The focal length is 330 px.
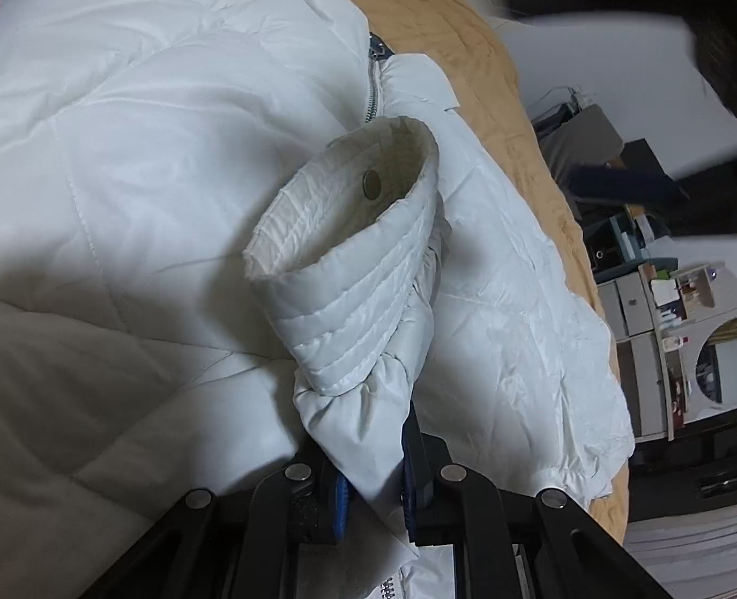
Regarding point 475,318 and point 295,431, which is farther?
point 475,318

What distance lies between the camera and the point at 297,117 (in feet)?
0.50

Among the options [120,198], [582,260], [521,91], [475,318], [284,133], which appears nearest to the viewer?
[120,198]

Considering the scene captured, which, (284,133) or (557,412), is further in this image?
(557,412)

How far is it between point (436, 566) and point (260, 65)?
26.4 centimetres

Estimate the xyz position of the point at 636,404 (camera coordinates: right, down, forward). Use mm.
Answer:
(1168, 428, 1021)

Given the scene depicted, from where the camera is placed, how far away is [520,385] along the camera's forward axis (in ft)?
0.66

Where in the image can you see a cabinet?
(665, 318)

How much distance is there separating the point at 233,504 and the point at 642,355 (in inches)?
62.33

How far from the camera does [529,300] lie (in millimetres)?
256

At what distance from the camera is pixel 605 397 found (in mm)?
359

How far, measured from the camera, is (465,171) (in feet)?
0.86

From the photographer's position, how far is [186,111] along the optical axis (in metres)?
0.11

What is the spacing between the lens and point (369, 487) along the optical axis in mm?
78

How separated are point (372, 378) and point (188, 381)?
0.184 feet

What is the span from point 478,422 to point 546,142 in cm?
174.3

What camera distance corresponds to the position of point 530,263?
28.3 cm

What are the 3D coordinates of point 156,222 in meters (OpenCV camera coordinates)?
(-0.069, -0.027, 0.090)
